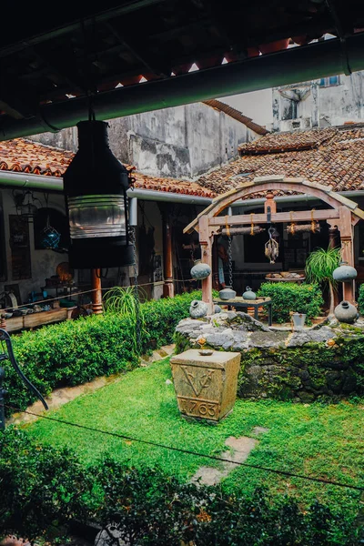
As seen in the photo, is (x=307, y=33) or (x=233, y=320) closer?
(x=307, y=33)

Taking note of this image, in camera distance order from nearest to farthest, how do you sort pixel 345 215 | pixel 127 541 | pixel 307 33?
pixel 307 33, pixel 127 541, pixel 345 215

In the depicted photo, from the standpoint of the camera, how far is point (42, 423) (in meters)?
6.42

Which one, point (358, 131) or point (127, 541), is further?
point (358, 131)

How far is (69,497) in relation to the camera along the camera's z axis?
9.96 ft

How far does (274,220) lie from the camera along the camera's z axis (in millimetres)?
9203

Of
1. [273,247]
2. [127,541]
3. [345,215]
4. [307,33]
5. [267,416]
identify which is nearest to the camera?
[307,33]

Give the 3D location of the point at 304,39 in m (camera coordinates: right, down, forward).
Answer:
(0.53, -1.02, 2.09)

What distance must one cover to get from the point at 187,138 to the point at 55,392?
35.4 feet

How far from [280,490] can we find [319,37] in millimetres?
3948

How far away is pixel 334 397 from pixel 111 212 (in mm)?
5507

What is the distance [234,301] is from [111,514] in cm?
800

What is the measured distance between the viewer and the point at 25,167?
748 cm

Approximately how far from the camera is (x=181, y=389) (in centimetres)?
630

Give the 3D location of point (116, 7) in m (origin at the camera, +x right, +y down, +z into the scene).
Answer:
(-0.25, -0.99, 1.79)

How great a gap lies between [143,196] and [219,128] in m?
8.88

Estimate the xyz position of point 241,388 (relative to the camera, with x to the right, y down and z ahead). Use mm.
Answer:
(881, 1702, 7086)

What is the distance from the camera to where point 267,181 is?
29.7 ft

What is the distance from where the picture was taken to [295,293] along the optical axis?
11.2 meters

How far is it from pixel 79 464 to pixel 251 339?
4.28 m

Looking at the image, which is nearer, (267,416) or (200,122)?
(267,416)

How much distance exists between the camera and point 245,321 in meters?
8.86

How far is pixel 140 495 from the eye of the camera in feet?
9.44
